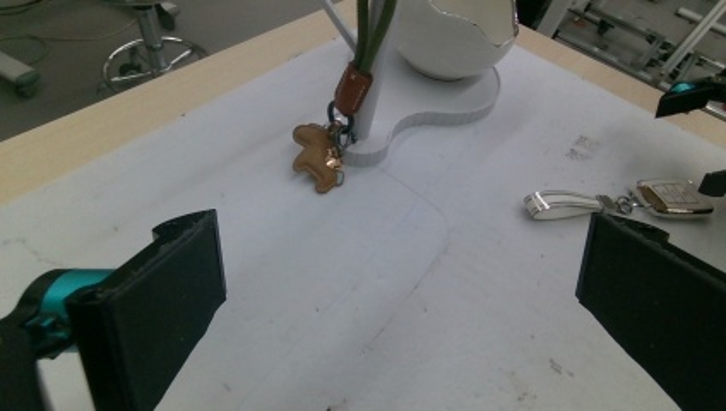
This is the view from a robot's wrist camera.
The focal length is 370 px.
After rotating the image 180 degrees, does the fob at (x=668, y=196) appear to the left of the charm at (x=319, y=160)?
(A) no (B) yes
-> (B)
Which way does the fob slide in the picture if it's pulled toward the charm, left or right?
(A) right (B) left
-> (B)
